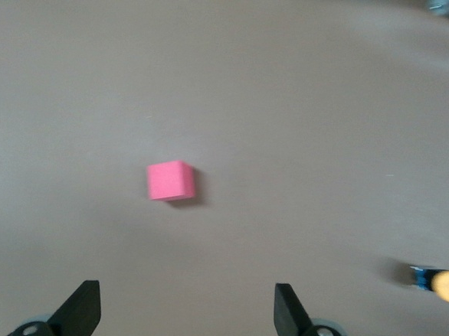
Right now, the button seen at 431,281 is 40 cm from the gripper tips.
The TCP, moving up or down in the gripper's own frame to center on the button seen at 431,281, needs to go 9 cm down.
